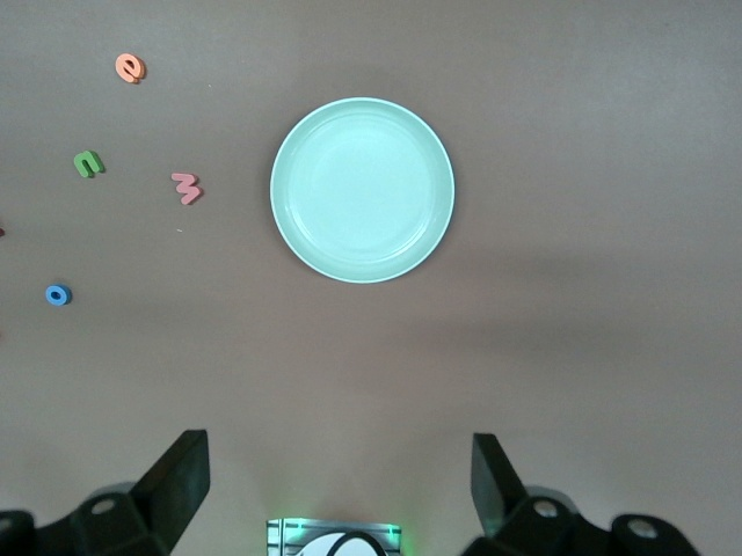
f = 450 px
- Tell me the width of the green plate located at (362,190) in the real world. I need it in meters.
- roughly 0.198 meters
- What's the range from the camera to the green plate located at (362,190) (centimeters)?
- Looks like 50.1 centimeters.
